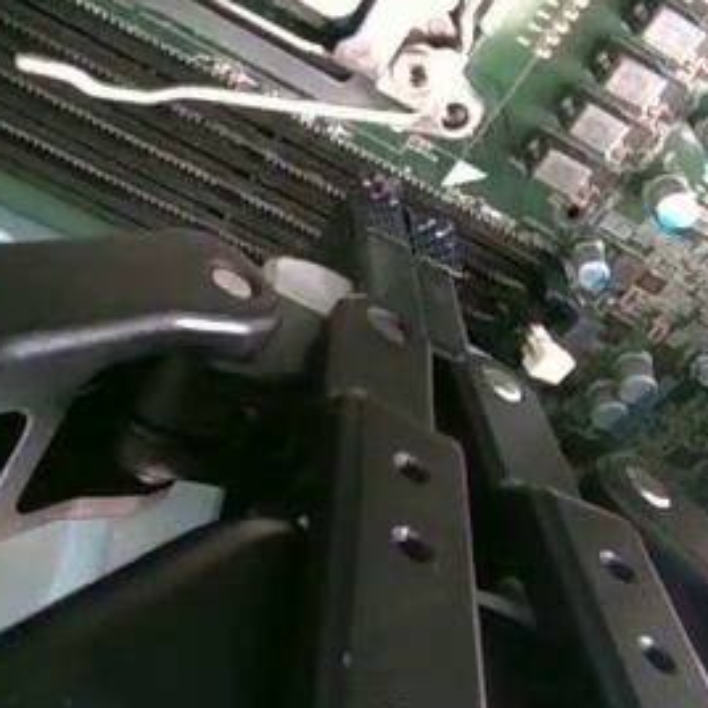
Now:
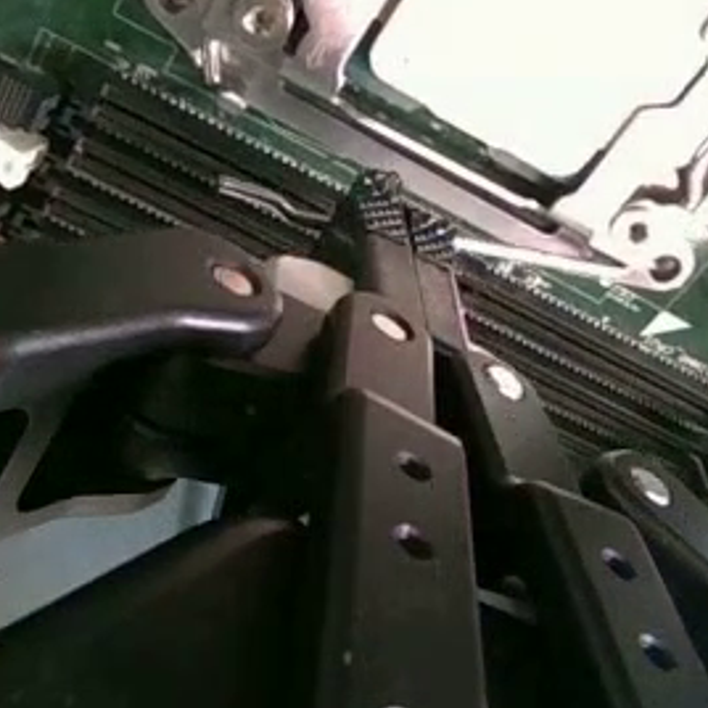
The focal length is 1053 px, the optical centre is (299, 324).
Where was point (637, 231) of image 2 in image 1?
[417, 74]
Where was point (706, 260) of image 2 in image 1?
[493, 108]
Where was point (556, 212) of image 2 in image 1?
[341, 56]
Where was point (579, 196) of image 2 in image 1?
[359, 39]
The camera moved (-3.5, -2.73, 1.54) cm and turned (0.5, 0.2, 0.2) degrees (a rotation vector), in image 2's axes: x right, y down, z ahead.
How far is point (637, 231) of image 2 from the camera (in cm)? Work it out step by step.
Match in image 1: (417, 74)
Lens distortion: small
Corrected for the turn = (417, 74) rotated by (-0.5, -0.2, -0.2) degrees = (412, 83)
Disparity in x = 412 - 637 = -225 px
Pixels from centre = 412 - 299 = 113 px
Depth = (focal length * move right - pixels from centre * move ahead) / disparity = (1053 * (-3.5) - 113 * 1.54) / (-225) = (-3685.5 - 174.02) / (-225) = -3859.52 / (-225) = 17.2 cm
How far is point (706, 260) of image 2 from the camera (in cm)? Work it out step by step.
Match in image 1: (493, 108)
Lens distortion: small
Corrected for the turn = (493, 108) rotated by (-0.5, -0.2, -0.2) degrees = (488, 117)
Disparity in x = 488 - 706 = -218 px
Pixels from centre = 488 - 299 = 189 px
Depth = (focal length * move right - pixels from centre * move ahead) / disparity = (1053 * (-3.5) - 189 * 1.54) / (-218) = (-3685.5 - 291.06) / (-218) = -3976.56 / (-218) = 18.2 cm
